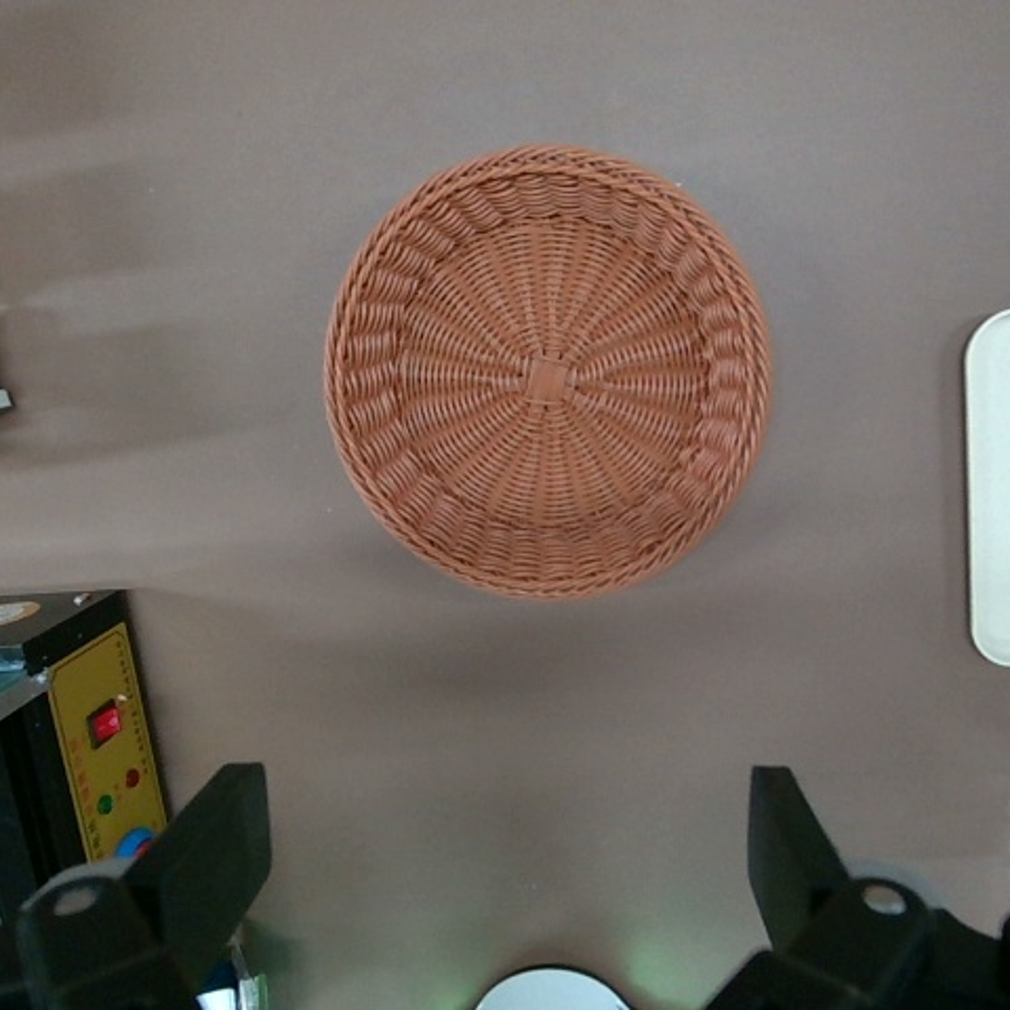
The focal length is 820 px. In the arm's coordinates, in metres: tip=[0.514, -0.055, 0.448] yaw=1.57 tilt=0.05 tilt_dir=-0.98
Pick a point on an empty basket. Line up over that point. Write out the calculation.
Empty basket: at (548, 375)
Going straight down, the gripper lands at: (582, 471)
Error right in the image: about -0.024 m
Error up in the image: about 0.068 m
Image right, in the arm's axes = (cos(yaw), sin(yaw)) = (cos(1.57), sin(1.57)) = (0.001, 1.000)
Image up, in the arm's axes = (-sin(yaw), cos(yaw)) = (-1.000, 0.001)
Move = error right * image right + error up * image up = -0.024 * (0.001, 1.000) + 0.068 * (-1.000, 0.001) = (-0.068, -0.024) m
Goal = tip + move = (0.514, -0.055) + (-0.068, -0.024) = (0.446, -0.079) m
Distance to move = sqrt((-0.068)^2 + (-0.024)^2) = 0.072 m
Lined up to begin with (within 0.02 m)? 0.072 >= 0.02, so no
